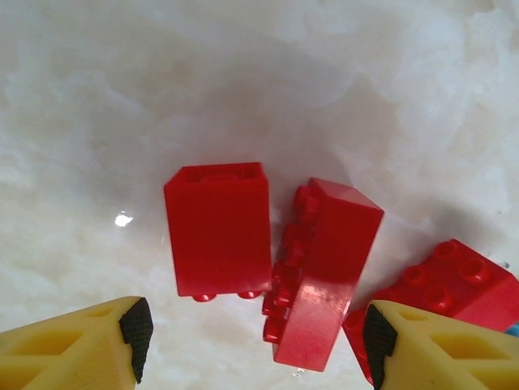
If my eyes are on the squat red brick at (217, 227) and I'm where the camera is, should I glance right or left to spot the tilted red brick at (324, 268)?
=> right
From the camera, which is not to the right of the other, the tilted red brick at (324, 268) or the squat red brick at (217, 227)?
=> the squat red brick
